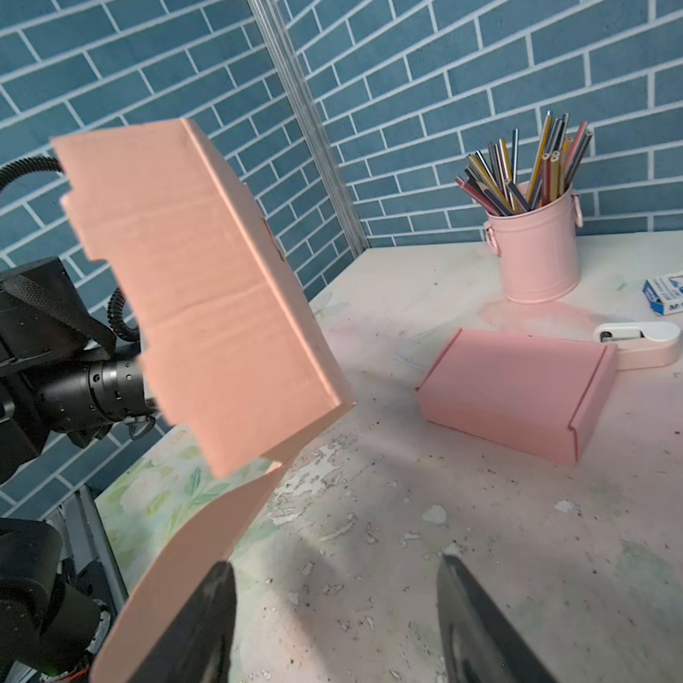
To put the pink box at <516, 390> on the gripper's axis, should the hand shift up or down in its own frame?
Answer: Down.
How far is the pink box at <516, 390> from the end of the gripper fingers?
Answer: About 31.2 centimeters.
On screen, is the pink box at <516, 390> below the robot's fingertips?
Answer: No.
